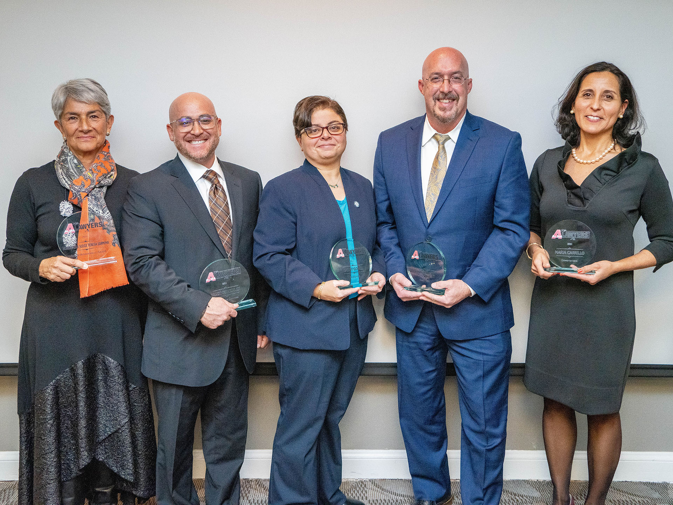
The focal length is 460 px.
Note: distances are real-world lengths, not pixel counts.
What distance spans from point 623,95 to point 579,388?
4.16 ft

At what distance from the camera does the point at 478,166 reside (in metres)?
1.93

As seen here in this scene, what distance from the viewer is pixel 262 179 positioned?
7.68 feet

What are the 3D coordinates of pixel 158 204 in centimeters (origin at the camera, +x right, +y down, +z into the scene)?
(-72, -19, 186)

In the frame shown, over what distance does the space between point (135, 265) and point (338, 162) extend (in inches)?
37.3

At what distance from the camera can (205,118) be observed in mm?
1926

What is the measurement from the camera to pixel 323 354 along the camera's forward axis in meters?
1.92

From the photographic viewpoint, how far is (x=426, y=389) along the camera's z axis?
6.80 feet

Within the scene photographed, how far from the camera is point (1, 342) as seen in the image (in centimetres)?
238

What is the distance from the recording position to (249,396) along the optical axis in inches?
96.5

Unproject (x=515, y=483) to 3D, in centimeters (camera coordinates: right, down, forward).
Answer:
(95, 123, 243)

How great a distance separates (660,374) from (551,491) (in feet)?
2.69

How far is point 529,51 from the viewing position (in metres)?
2.26

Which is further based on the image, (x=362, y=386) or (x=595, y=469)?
(x=362, y=386)

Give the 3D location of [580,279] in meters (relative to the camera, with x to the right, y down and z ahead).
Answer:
(1.02, 0.11, 1.91)

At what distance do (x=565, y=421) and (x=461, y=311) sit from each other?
740mm

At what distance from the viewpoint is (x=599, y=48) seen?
2257 mm

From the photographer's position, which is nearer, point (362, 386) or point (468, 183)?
point (468, 183)

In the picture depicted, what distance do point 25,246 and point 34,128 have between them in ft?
2.32

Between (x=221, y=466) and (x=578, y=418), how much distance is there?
1.86m

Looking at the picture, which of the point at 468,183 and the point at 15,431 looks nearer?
the point at 468,183
